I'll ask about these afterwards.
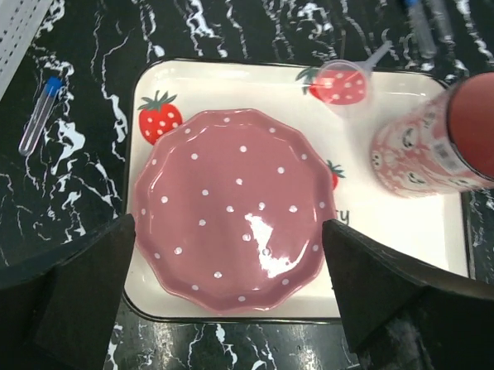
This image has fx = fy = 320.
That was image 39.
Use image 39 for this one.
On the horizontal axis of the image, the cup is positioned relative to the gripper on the right.
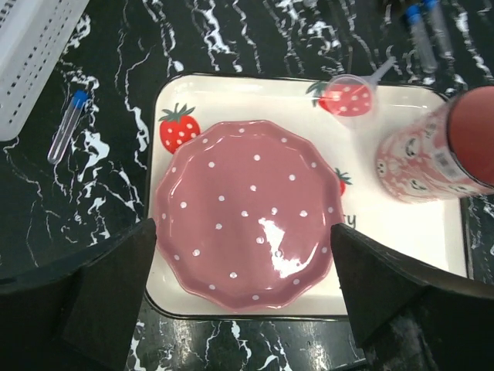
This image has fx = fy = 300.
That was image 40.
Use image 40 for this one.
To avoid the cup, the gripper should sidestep left.
